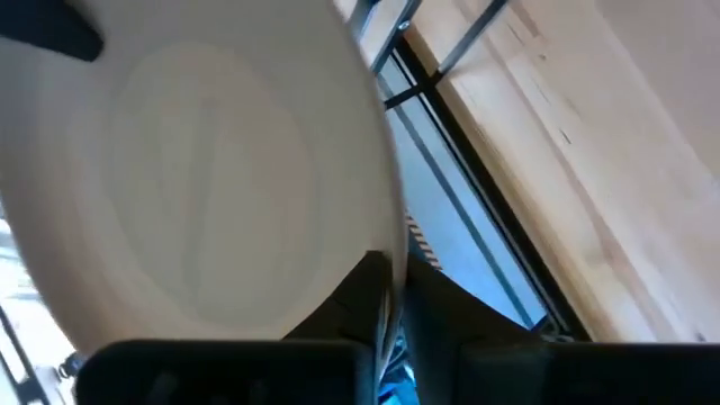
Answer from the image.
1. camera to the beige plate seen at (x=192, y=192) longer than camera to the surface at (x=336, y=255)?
yes
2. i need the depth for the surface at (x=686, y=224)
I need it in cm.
27.1 centimetres
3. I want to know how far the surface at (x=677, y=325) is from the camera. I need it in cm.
31.4 centimetres
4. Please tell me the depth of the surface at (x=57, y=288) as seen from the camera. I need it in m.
0.167 metres
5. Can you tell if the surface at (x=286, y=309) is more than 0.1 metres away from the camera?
yes
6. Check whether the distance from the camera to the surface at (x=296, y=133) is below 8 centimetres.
no
